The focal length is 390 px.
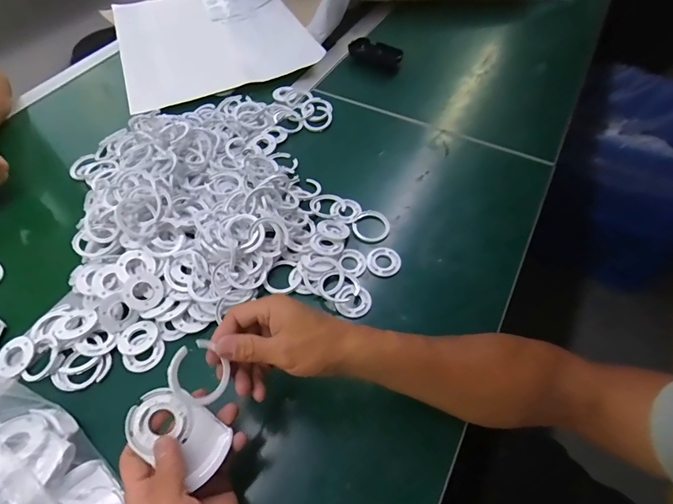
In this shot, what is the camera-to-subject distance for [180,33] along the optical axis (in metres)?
0.932

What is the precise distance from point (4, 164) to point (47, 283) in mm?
201

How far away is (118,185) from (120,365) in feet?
0.739

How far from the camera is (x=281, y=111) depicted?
699 millimetres

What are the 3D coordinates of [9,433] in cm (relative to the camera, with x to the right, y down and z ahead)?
(-30.6, 17.0, 36.9)

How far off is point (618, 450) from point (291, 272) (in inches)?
14.72

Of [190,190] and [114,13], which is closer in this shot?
[190,190]

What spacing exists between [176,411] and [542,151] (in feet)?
3.298

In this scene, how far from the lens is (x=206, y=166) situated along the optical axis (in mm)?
575

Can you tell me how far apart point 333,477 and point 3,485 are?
0.897ft

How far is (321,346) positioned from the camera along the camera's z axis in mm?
337

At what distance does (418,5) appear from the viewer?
999 millimetres

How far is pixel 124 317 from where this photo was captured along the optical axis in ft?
1.530

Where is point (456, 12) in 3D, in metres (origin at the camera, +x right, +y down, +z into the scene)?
(0.323, -0.647, 1.064)

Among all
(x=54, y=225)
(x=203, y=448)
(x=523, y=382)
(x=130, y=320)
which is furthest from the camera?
(x=54, y=225)

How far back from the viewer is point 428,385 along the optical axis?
37.0cm

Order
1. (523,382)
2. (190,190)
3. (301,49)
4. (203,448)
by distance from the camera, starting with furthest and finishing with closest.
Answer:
(301,49) > (190,190) > (523,382) > (203,448)

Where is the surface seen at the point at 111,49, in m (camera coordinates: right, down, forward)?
(-0.479, -0.432, 0.839)

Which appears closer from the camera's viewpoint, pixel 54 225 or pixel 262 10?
pixel 54 225

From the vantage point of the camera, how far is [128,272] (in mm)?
483

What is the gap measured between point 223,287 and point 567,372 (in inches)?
14.56

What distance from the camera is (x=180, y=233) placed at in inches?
20.18

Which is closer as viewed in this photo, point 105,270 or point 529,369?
point 529,369
